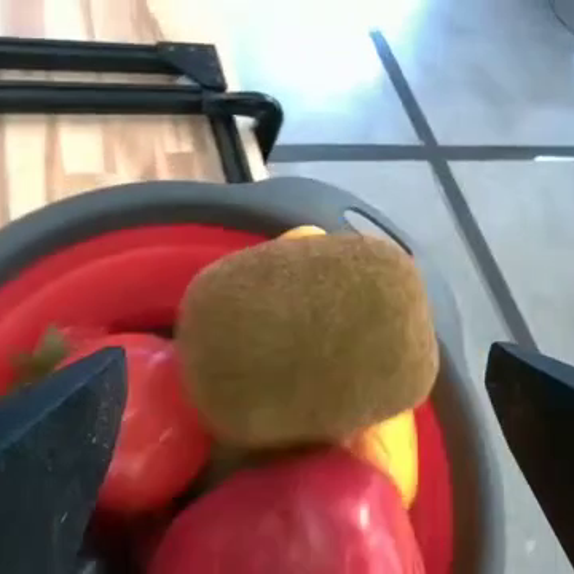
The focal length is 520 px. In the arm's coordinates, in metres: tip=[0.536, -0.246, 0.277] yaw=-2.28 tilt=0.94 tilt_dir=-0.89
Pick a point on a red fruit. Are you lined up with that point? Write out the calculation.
Red fruit: pixel (303, 515)
Spot straight below the gripper: (281, 419)
Gap right in the image: about 0.005 m
Gap up in the image: about -0.024 m
Image right, in the arm's axes = (cos(yaw), sin(yaw)) = (cos(-2.28), sin(-2.28)) = (-0.651, -0.759)
Image up, in the arm's axes = (-sin(yaw), cos(yaw)) = (0.759, -0.651)
Move = gap right * image right + gap up * image up = 0.005 * (-0.651, -0.759) + (-0.024) * (0.759, -0.651) = (-0.021, 0.012) m
Goal = tip + move = (0.536, -0.246) + (-0.021, 0.012) = (0.515, -0.234) m
Length of the move = sqrt((-0.021)^2 + 0.012^2) = 0.024 m
Lined up (within 0.02 m)? 0.024 >= 0.02, so no
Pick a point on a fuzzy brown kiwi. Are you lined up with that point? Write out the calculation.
Fuzzy brown kiwi: pixel (308, 343)
Spot straight below the gripper: (281, 419)
Gap right in the image: about 0.003 m
Gap up in the image: about 0.016 m
Image right, in the arm's axes = (cos(yaw), sin(yaw)) = (cos(-2.28), sin(-2.28)) = (-0.651, -0.759)
Image up, in the arm's axes = (-sin(yaw), cos(yaw)) = (0.759, -0.651)
Move = gap right * image right + gap up * image up = 0.003 * (-0.651, -0.759) + 0.016 * (0.759, -0.651) = (0.010, -0.013) m
Goal = tip + move = (0.536, -0.246) + (0.010, -0.013) = (0.546, -0.259) m
Length of the move = sqrt(0.010^2 + (-0.013)^2) = 0.016 m
Lined up (within 0.02 m)? 0.016 < 0.02, so yes
